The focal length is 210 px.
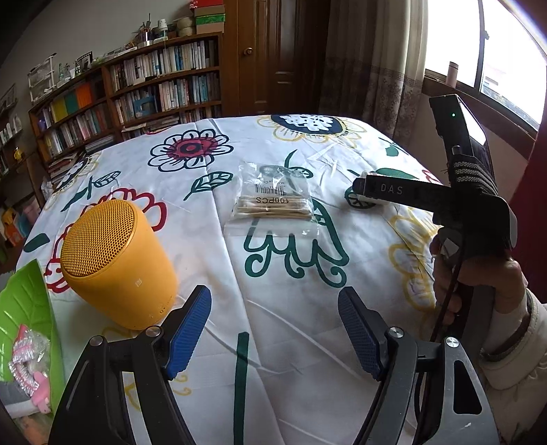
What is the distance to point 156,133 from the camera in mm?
385

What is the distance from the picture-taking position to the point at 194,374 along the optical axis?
114 millimetres

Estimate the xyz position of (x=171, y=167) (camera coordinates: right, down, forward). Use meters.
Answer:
(-0.152, -0.083, 0.286)

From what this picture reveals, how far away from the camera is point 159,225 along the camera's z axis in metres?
0.207

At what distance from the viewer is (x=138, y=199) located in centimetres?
23.4

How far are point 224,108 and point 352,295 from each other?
154.2 centimetres

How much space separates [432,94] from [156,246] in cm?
141.1

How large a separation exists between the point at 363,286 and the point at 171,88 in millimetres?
1555

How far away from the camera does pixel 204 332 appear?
13.7 cm

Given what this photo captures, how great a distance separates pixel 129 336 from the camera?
0.408 feet

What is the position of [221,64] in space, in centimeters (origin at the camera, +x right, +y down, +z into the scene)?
(-34.0, -104.3, 109.1)

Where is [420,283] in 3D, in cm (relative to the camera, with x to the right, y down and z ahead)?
(14.6, 5.9, 16.9)

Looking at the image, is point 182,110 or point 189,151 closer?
point 189,151

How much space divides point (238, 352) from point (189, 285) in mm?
69

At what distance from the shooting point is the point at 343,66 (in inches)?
45.73

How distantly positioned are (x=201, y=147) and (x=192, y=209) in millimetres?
158

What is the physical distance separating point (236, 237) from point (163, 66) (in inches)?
58.58

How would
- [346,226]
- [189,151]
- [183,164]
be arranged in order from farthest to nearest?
[189,151]
[183,164]
[346,226]

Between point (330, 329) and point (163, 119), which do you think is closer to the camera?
point (330, 329)

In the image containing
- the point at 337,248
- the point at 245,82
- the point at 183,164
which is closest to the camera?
the point at 337,248

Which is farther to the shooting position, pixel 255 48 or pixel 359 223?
pixel 255 48

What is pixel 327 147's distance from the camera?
347mm

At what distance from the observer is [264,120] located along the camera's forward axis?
411mm
